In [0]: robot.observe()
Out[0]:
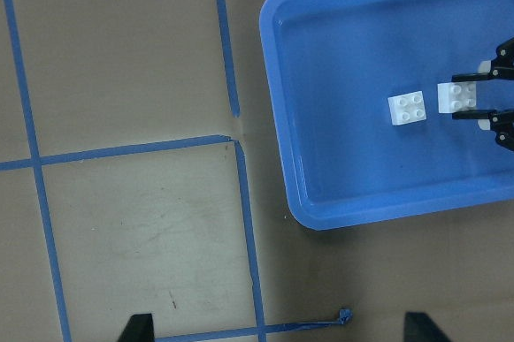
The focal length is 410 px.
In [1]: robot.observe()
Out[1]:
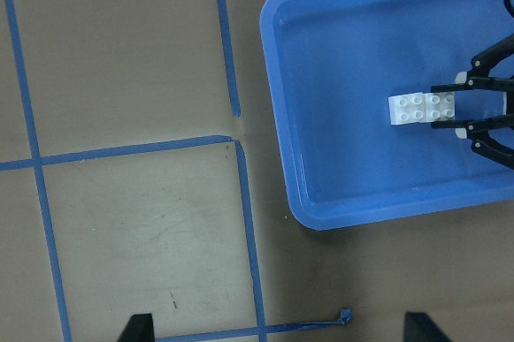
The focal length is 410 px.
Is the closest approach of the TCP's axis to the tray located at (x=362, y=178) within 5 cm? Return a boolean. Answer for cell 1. False
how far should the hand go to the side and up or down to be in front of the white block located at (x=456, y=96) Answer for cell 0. Right: 20.7 cm / up: 10.6 cm.
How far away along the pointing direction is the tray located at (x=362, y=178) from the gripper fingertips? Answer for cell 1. 32.3 cm.
